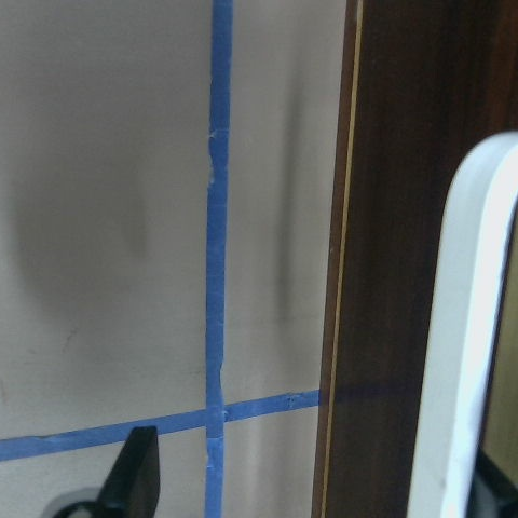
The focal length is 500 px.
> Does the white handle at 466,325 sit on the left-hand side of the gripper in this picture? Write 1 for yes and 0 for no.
0
